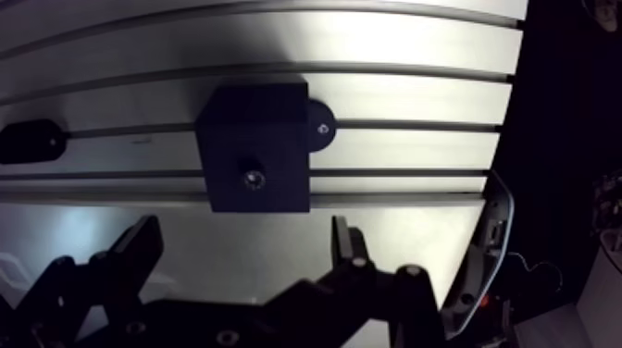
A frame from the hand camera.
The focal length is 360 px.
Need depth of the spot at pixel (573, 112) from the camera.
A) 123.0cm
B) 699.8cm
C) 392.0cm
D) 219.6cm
A) 123.0cm
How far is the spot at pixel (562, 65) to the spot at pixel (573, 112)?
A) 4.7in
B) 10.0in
B) 10.0in
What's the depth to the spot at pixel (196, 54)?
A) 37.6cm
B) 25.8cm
B) 25.8cm
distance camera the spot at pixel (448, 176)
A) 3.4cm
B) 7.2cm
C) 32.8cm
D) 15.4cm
C) 32.8cm
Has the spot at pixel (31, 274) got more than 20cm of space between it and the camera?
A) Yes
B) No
A) Yes
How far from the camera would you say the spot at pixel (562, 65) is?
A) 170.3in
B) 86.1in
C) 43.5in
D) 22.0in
C) 43.5in
